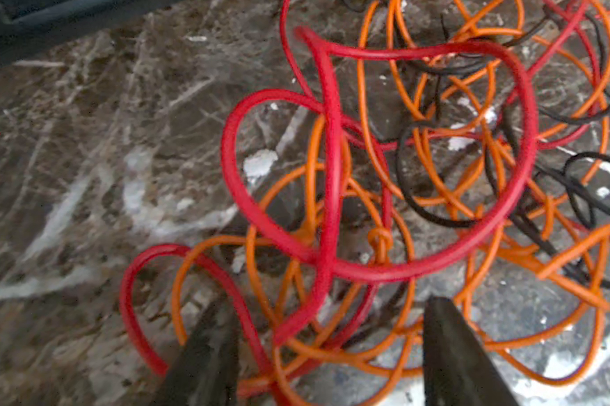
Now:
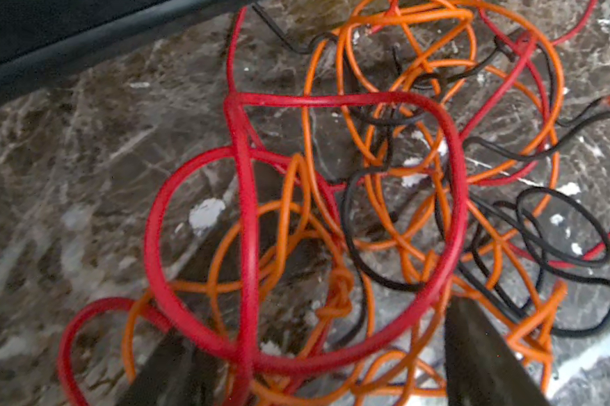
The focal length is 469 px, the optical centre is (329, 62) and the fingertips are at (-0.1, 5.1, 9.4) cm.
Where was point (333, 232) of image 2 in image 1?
[381, 188]
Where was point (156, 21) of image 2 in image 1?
out of view
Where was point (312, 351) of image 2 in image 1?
[361, 301]
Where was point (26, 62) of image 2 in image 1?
out of view
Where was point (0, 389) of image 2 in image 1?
[65, 314]
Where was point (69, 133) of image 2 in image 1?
[131, 80]
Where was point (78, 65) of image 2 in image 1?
[152, 3]
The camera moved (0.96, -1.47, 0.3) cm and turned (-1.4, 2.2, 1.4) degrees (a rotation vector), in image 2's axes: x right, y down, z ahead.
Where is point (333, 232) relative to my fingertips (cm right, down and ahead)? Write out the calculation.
Match in image 1: (381, 188)
Lens distortion: small
Without the rotation = (381, 188) rotated by (1.4, -2.2, -1.4) degrees = (365, 174)
Parallax in y = 174 − 232 = -58 px
Pixels from centre = 174 − 62 = 112 px
Depth = (focal length × move down − pixels from centre × move ahead) ÷ parallax = (469 × (-1.47) − 112 × 0.3) ÷ (-58) = (-689.43 − 33.6) ÷ (-58) = -723.03 ÷ (-58) = 12.5 cm
Right of the camera ≈ 0.1 cm
Down from the camera ≈ 4.2 cm
From the fingertips = (right, down, depth) − fingertips = (0.1, 4.2, 12.5) − (-0.1, 5.1, 9.4) = (0.2, -0.9, 3.1) cm
If I closed now, would that point be between the fingertips? no
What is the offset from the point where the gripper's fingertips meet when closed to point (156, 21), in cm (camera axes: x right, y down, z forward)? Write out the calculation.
Match in image 1: out of view, so can't triangulate
Depth by eye ≈ 10.6 cm
Right of the camera = (x − centre x) × depth ÷ focal length = (156 − 329) × 10.6 ÷ 469 = -3.9 cm
Down from the camera = (y − centre y) × depth ÷ focal length = (21 − 62) × 10.6 ÷ 469 = -0.9 cm
From the fingertips = (right, down, depth) − fingertips = (-3.9, -0.9, 10.6) − (-0.1, 5.1, 9.4) = (-3.8, -6.0, 1.2) cm
If I closed now, would that point be between the fingertips? no
